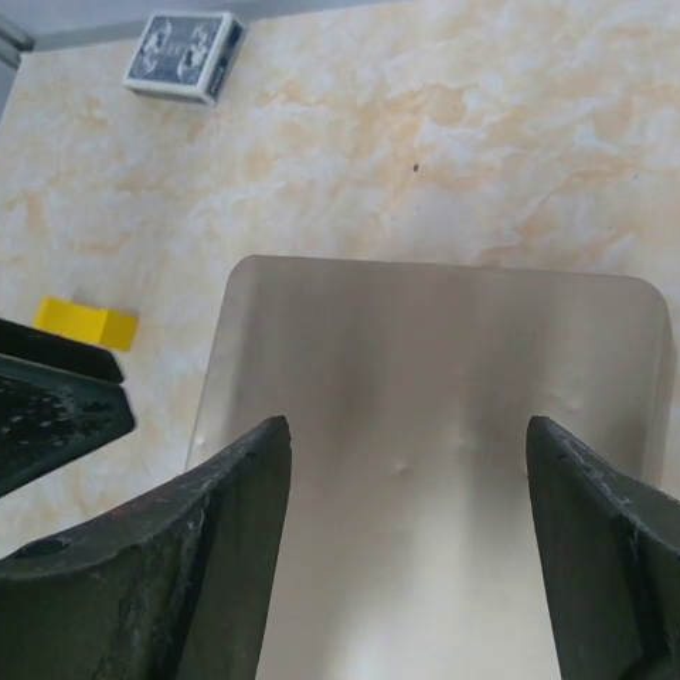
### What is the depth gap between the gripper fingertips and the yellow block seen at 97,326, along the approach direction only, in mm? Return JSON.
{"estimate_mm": 196}

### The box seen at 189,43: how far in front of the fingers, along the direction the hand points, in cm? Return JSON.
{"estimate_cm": 37.9}

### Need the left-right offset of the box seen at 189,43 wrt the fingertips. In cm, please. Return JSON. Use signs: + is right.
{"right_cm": -16.9}

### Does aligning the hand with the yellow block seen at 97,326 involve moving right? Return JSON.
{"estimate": false}

